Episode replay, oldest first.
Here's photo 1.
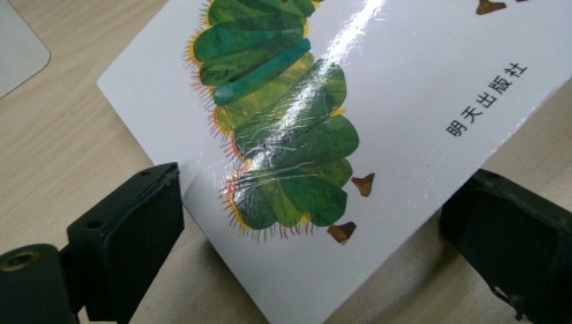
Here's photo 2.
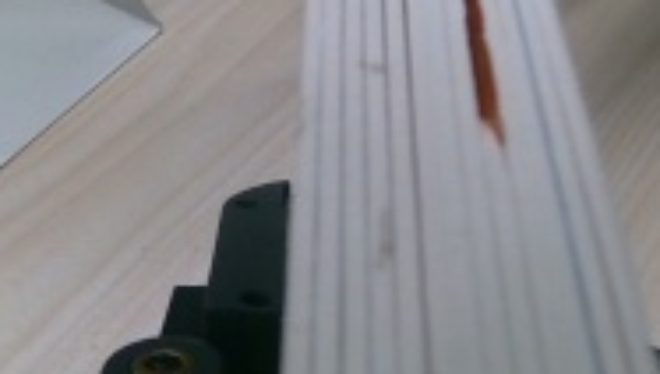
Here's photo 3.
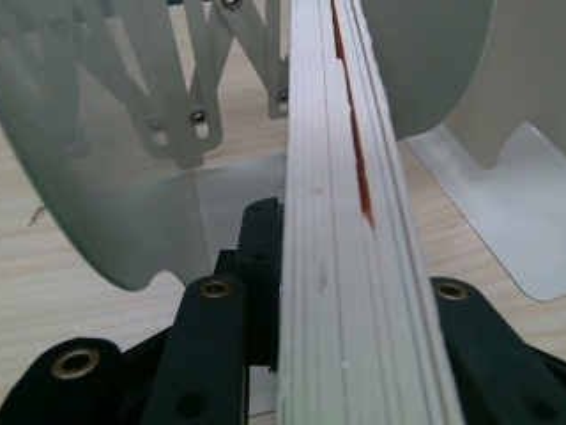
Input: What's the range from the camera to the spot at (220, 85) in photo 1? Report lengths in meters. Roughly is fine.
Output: 0.10 m
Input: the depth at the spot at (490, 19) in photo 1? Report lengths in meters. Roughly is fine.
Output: 0.07 m
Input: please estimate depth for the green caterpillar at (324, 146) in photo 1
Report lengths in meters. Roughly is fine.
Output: 0.08 m
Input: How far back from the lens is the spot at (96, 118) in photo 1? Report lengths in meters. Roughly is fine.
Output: 0.14 m
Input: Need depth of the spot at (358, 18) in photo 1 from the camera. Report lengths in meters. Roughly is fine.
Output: 0.09 m
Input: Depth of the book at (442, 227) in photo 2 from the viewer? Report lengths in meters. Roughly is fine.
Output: 0.07 m
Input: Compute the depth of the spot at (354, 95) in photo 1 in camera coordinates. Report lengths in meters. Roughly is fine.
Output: 0.08 m
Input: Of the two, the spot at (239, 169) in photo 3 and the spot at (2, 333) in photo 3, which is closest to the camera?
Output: The spot at (2, 333) in photo 3
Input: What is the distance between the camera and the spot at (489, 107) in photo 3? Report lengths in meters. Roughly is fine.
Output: 0.19 m
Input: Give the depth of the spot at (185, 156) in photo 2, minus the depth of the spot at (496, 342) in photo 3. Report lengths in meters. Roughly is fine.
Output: 0.15 m
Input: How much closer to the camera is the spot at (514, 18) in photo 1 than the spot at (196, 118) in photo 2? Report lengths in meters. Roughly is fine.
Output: 0.14 m
